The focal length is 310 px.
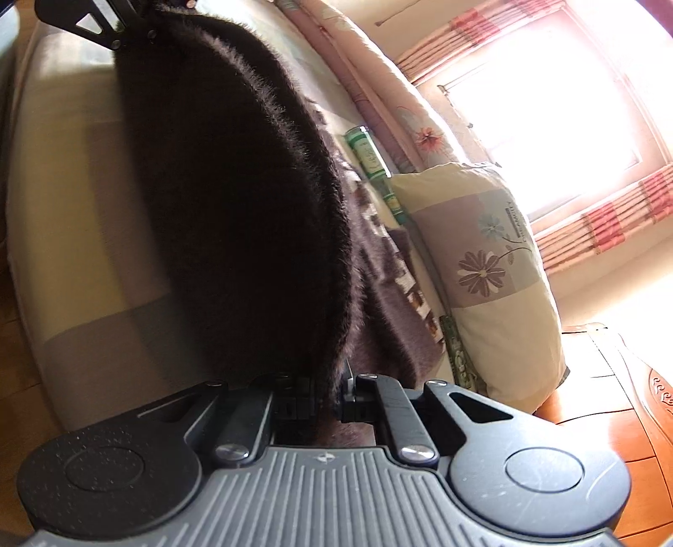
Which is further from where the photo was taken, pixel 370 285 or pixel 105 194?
pixel 370 285

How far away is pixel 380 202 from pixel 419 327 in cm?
32.0

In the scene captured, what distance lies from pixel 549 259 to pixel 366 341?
2625mm

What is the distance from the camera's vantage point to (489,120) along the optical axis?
224.1cm

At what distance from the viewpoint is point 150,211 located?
0.202 meters

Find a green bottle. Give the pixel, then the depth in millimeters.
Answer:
(365, 155), 674 millimeters

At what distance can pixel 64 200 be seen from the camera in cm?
15.4

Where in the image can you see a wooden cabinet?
(610,421)

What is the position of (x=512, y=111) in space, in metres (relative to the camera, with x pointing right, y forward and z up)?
(1.671, 2.098, 1.581)

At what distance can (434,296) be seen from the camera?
0.698m

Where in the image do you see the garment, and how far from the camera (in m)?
(391, 319), 0.393 m

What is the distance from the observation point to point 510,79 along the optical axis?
1981mm

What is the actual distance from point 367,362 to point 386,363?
0.041m

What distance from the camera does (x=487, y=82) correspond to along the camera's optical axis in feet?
6.902

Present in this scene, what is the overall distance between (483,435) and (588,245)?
9.628 feet

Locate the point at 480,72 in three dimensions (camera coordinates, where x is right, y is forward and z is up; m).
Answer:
(1.420, 2.090, 1.973)

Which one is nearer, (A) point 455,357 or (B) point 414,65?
(A) point 455,357

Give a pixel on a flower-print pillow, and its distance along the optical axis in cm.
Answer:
[484, 260], 67.2 cm

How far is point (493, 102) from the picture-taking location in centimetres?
215.9

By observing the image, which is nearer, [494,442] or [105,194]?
[494,442]

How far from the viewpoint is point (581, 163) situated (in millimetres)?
1911

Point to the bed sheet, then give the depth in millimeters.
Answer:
(76,190), 162 millimeters
